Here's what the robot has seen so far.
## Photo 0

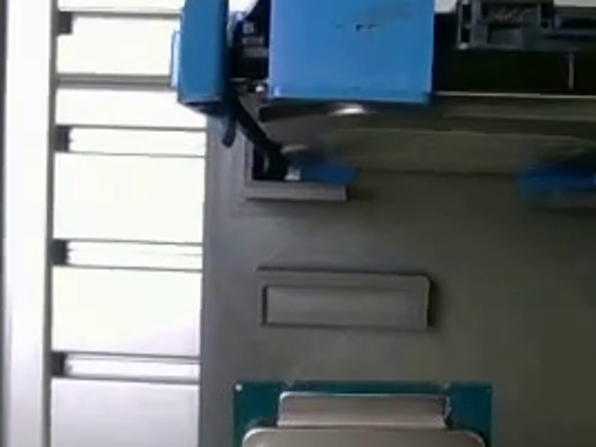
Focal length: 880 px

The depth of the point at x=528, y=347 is 28.8 centimetres.
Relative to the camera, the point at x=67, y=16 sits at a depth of 30.1 centimetres.
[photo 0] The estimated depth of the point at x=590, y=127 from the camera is 15.5 centimetres.
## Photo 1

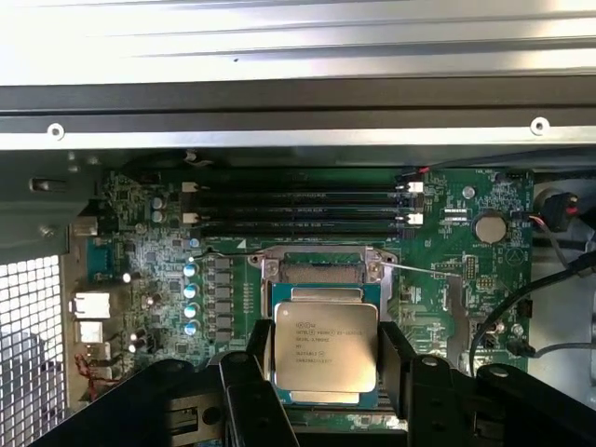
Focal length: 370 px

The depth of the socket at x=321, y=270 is 25.5 centimetres.
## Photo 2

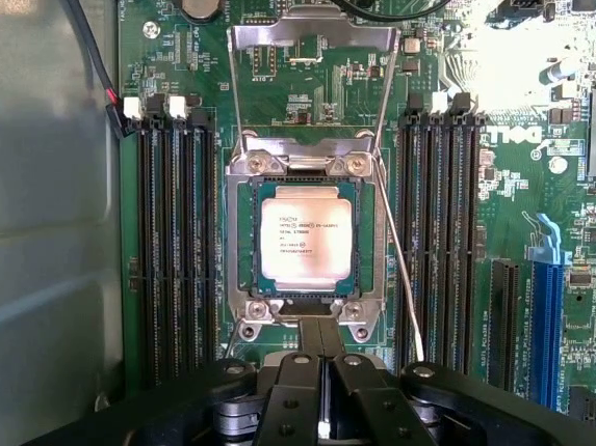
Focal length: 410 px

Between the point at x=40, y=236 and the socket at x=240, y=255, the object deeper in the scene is the socket at x=240, y=255.
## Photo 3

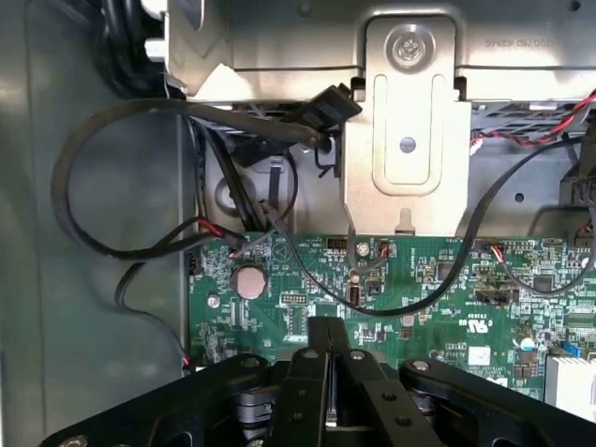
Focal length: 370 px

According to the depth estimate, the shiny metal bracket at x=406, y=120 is 14.4 centimetres from the camera.
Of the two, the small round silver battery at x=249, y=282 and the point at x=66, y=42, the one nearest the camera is the point at x=66, y=42.
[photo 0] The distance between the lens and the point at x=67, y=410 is 30.1 centimetres.
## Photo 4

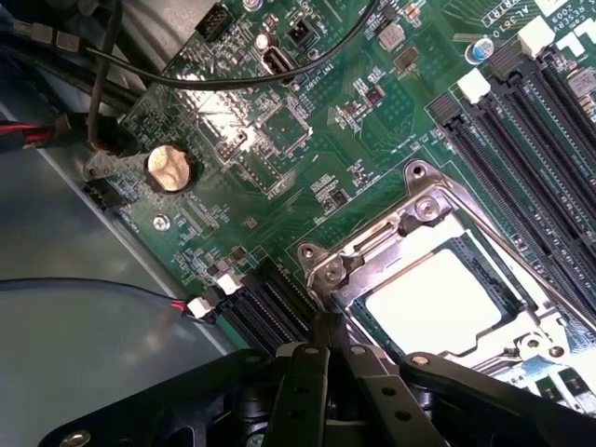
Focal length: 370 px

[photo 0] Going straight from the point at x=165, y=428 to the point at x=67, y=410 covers 3.5 centimetres.
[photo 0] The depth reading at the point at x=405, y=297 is 27.8 centimetres.
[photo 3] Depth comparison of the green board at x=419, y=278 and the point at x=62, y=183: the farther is the green board at x=419, y=278.
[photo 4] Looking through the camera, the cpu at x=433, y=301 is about 14.8 centimetres away.
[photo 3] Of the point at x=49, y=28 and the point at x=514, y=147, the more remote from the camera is the point at x=514, y=147.
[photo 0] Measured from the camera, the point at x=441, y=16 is 14.4 centimetres away.
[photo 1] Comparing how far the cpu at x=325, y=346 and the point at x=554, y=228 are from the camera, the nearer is the cpu at x=325, y=346.
